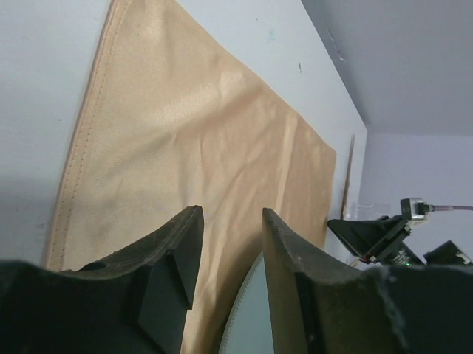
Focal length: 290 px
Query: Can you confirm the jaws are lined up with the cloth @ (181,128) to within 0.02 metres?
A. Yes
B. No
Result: B
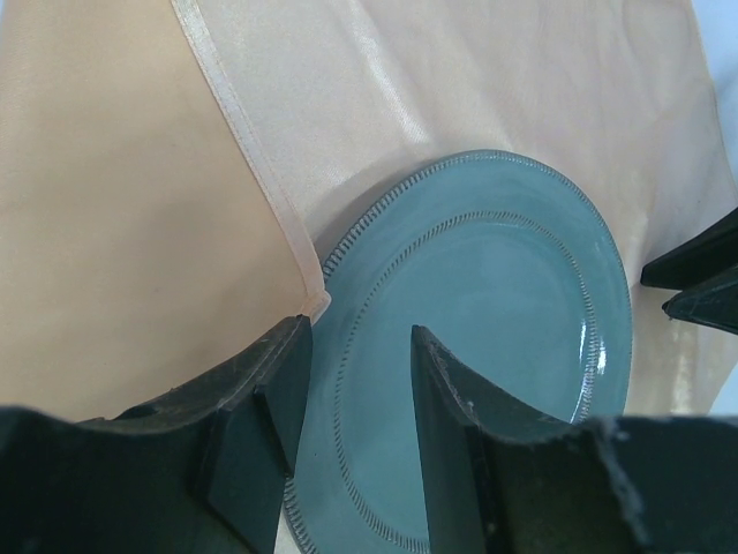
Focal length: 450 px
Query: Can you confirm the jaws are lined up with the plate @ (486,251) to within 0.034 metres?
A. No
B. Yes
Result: A
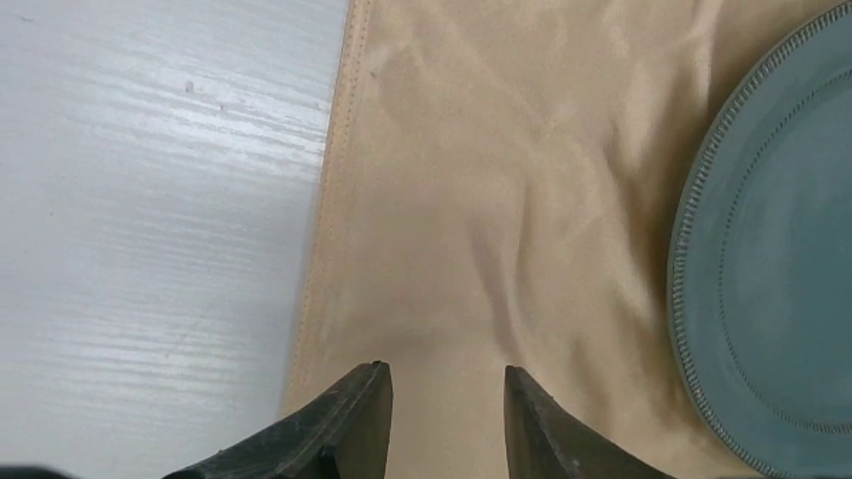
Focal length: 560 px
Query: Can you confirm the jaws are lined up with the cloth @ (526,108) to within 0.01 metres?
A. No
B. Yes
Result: A
